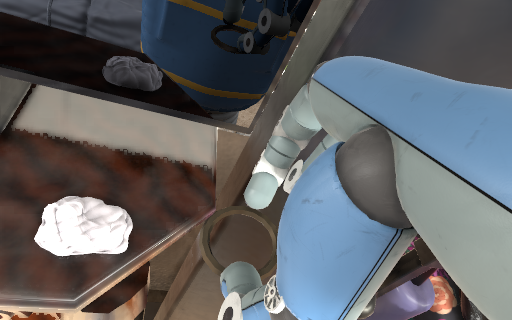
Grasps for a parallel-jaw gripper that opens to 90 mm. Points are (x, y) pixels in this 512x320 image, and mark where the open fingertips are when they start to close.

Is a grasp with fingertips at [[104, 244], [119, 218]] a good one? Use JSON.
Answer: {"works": false, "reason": "too_narrow"}

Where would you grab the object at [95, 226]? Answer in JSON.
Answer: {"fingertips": [[72, 268], [98, 193]]}

